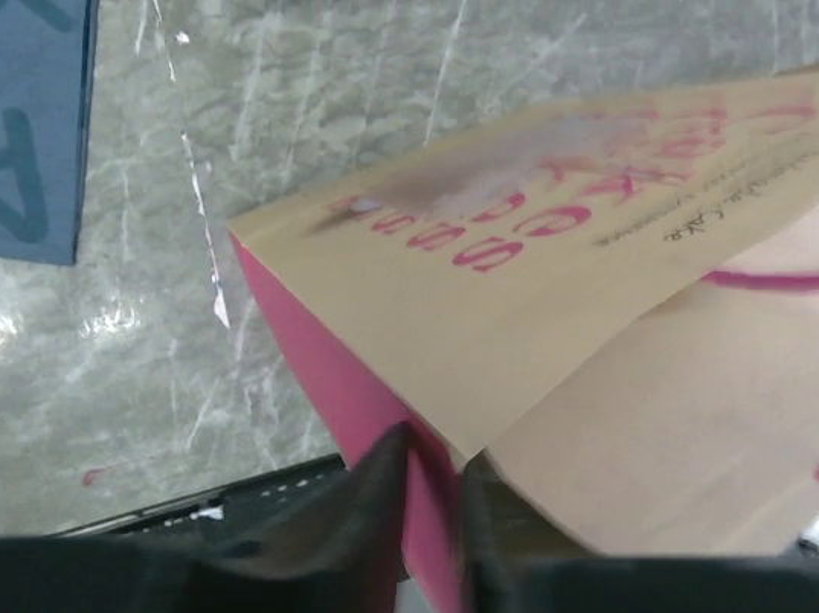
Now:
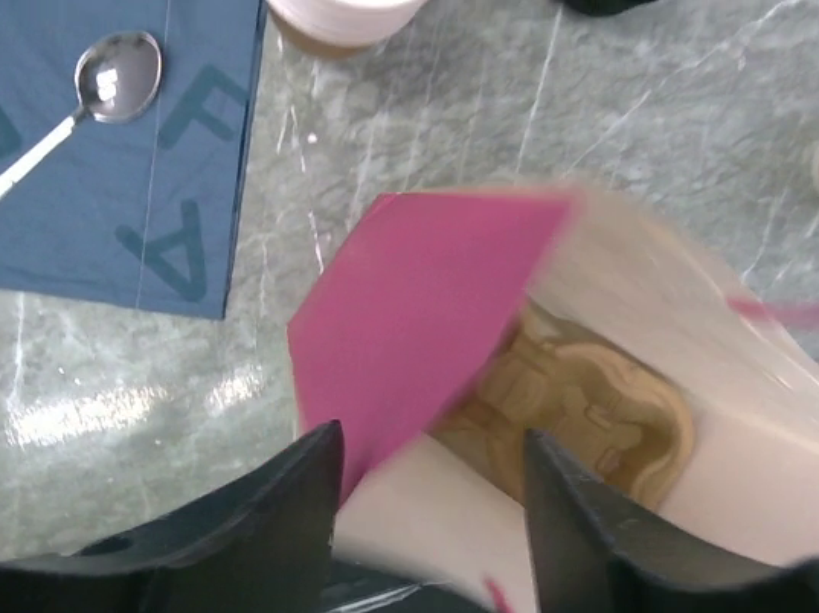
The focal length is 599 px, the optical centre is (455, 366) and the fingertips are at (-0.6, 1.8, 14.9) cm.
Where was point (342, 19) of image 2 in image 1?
out of view
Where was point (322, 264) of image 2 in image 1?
[202, 200]
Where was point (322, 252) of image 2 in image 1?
[201, 185]
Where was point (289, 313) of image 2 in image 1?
[162, 257]
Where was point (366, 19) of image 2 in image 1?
out of view
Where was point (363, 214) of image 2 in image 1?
[254, 141]
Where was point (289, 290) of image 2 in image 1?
[159, 230]
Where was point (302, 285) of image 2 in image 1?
[177, 225]
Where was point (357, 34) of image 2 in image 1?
out of view
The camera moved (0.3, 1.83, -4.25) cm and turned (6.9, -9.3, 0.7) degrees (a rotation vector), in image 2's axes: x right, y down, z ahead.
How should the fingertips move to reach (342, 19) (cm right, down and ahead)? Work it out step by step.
Same point in image 1: out of view, so can't triangulate
Depth by eye ~ 24.5 cm
Right of the camera ~ -4.7 cm
Down from the camera ~ -14.4 cm
Offset = (right, down, depth) - fingertips = (-4.7, -14.4, 24.5) - (-0.6, 1.8, 14.9) = (-4.1, -16.2, 9.6) cm
Between the fingers? no
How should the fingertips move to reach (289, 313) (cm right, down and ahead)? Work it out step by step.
Same point in image 1: (162, 257)
Lens distortion: small
With the camera's turn undone = (162, 257) rotated by (-6.9, 9.3, -0.7) degrees = (277, 338)
Disparity in y = 338 - 313 = 25 px
Pixels from centre = 338 - 366 = -28 px
Depth = (focal length * move down - pixels from centre * move ahead) / disparity = (599 * 1.83 - (-28) * (-4.25)) / 25 = (1096.17 - 119) / 25 = 977.17 / 25 = 39.1 cm
Right of the camera = (x - centre x) * depth / focal length = (289 - 455) * 39.1 / 599 = -10.8 cm
Down from the camera = (y - centre y) * depth / focal length = (313 - 366) * 39.1 / 599 = -3.5 cm
Offset = (right, down, depth) - fingertips = (-10.8, -3.5, 39.1) - (-0.6, 1.8, 14.9) = (-10.2, -5.3, 24.2) cm
Between the fingers? no
